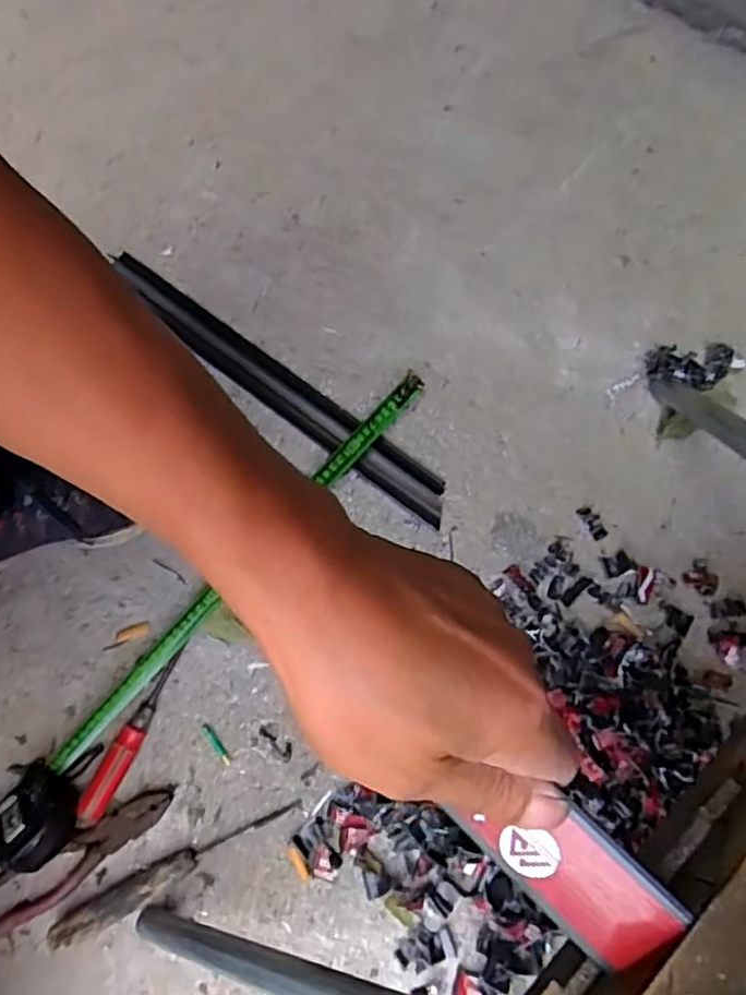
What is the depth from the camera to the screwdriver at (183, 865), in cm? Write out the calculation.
Edges: (50, 946), (299, 799)
Actual size across the line of sight: about 24.5 cm
Apparent size = sqrt((299 - 50)^2 + (946 - 799)^2) = 289 px
Focal length: about 680 px
Depth = focal length * actual size / apparent size = 680 * 24.5 / 289 = 57.6 cm
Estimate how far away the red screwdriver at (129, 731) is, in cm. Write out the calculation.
Edges: (179, 649), (80, 828)
Actual size across the line of sight: about 18.4 cm
Apparent size = sqrt((179 - 80)^2 + (828 - 649)^2) = 205 px
Depth = focal length * actual size / apparent size = 680 * 18.4 / 205 = 61.0 cm
